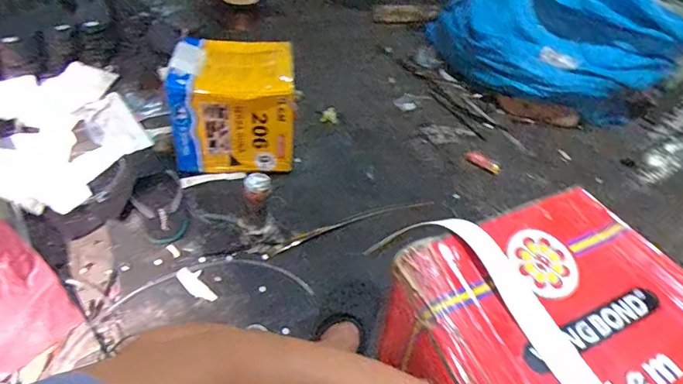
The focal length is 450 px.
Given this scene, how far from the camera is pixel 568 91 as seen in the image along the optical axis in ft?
4.12

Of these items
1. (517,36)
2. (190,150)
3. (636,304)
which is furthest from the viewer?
(517,36)

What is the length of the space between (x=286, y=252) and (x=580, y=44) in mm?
931

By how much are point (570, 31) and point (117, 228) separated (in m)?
1.19

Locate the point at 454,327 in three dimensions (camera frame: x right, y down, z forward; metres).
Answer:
(0.089, 0.107, 0.359)

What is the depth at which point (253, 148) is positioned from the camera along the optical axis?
99.8 centimetres

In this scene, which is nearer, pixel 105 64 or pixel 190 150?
pixel 190 150

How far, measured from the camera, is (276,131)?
0.97 metres

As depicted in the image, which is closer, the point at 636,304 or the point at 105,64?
the point at 636,304

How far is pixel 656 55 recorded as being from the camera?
119.1 centimetres

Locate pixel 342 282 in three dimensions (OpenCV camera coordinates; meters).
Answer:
(0.002, 0.173, 0.870)

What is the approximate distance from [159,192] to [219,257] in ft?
0.66

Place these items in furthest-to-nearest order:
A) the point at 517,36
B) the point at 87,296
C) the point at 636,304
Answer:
the point at 517,36, the point at 87,296, the point at 636,304

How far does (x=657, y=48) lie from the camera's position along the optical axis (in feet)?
3.87

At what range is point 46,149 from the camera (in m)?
0.96

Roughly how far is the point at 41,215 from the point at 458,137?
98.1 cm

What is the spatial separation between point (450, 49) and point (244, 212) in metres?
0.90

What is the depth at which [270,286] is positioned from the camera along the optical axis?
34.37 inches

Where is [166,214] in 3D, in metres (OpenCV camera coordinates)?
(-0.360, 0.047, 0.931)

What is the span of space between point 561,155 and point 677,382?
97.1 cm

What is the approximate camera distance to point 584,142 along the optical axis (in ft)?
4.11

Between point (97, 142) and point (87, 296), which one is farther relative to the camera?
point (97, 142)

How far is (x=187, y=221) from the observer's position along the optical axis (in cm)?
93.4
